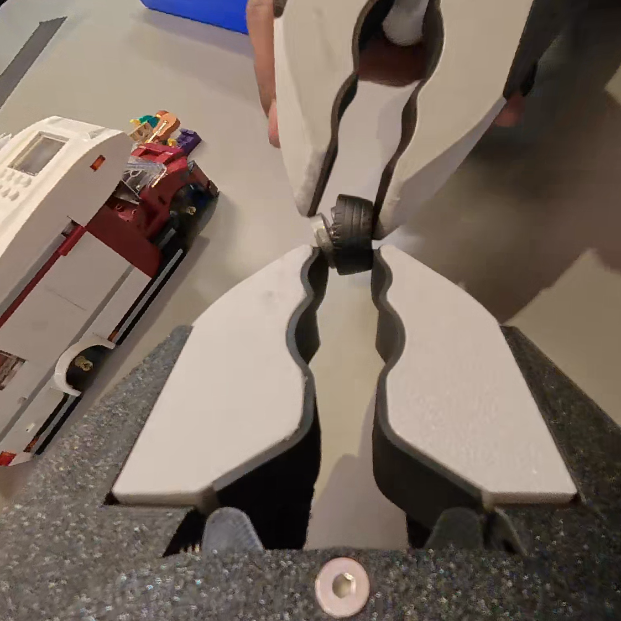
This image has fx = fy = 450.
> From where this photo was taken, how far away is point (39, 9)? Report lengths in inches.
Roughly 24 inches from the viewpoint.
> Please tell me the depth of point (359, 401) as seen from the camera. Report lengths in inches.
8 inches, roughly.
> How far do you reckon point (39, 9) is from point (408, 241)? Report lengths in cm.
Approximately 67 centimetres.
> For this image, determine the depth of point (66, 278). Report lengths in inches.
9 inches from the camera.
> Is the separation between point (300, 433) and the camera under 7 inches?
Yes.
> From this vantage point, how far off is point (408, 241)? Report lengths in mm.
The depth is 218 millimetres.
